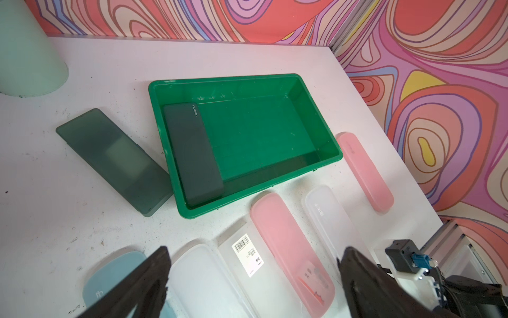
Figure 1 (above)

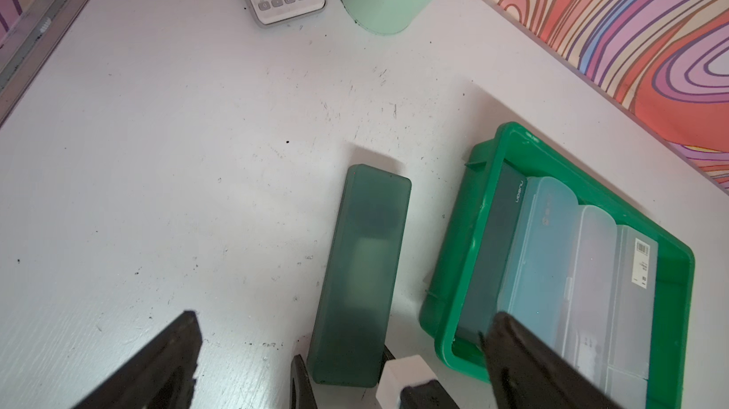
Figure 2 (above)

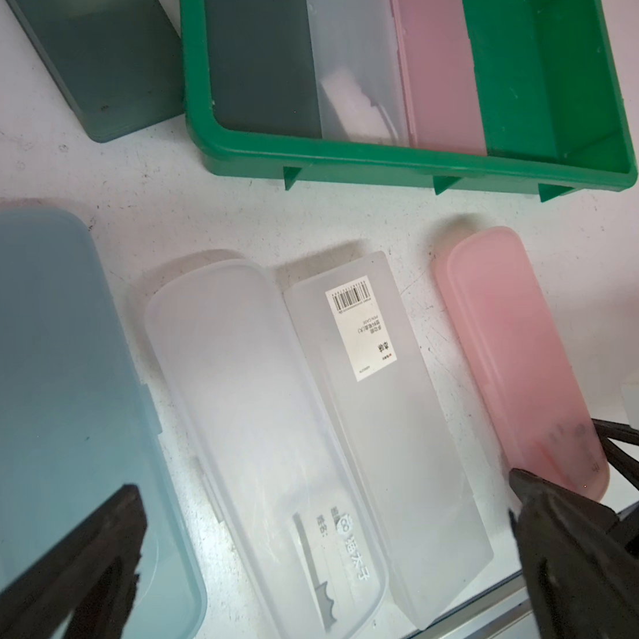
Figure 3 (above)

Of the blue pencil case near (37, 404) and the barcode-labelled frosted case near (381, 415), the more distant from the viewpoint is the barcode-labelled frosted case.
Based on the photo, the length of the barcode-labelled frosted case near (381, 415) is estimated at 21.0 centimetres.
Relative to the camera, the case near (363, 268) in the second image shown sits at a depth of 29.8 centimetres.
